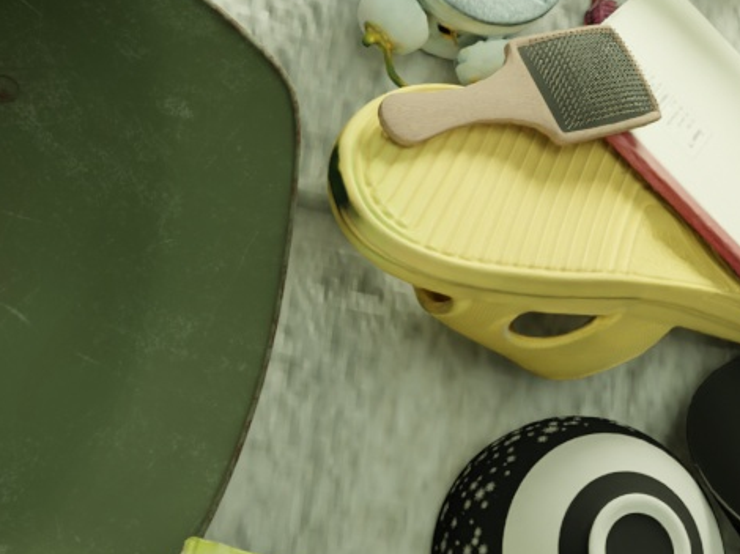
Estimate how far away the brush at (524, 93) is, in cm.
56.6
